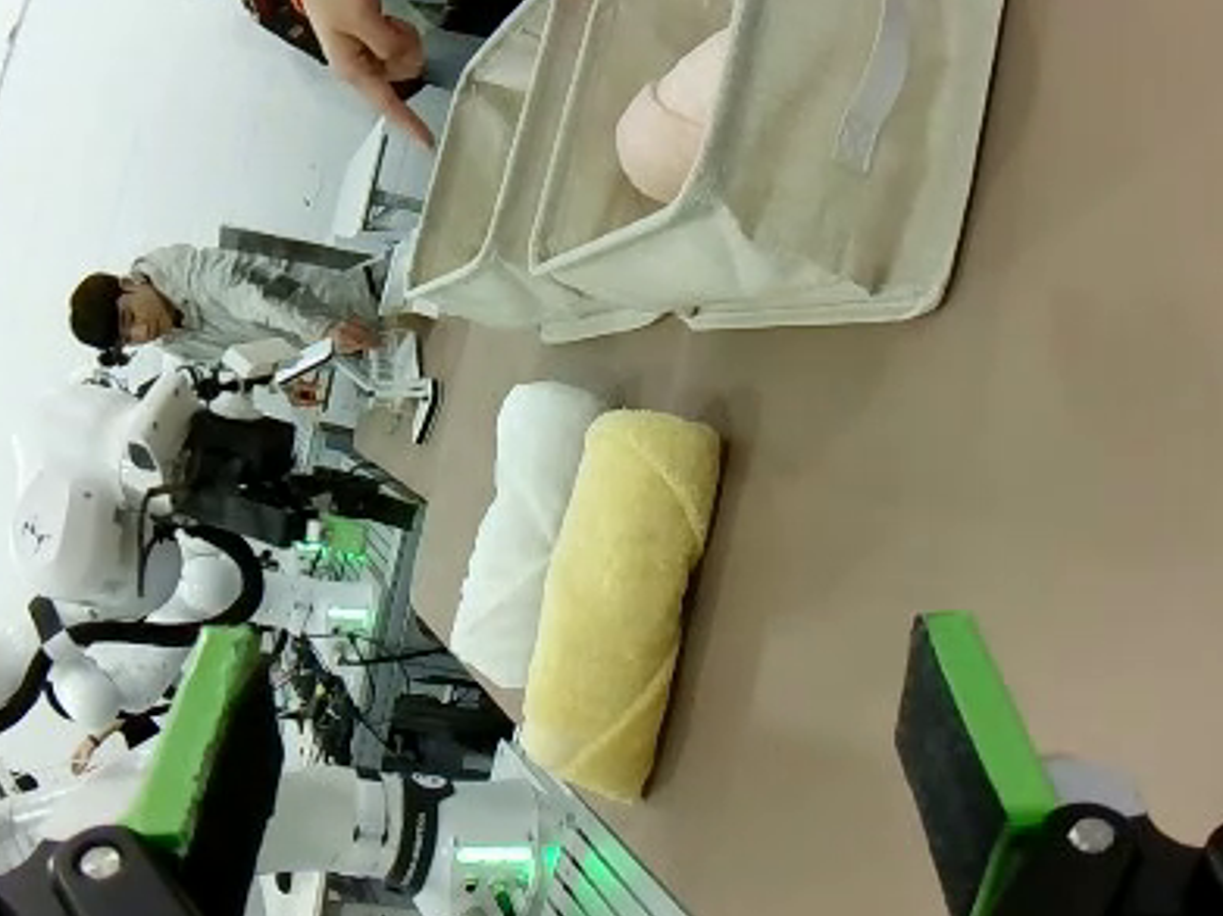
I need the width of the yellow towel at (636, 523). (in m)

0.076 m

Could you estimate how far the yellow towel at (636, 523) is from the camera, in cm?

61.1 cm

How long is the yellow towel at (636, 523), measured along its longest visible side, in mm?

211 mm

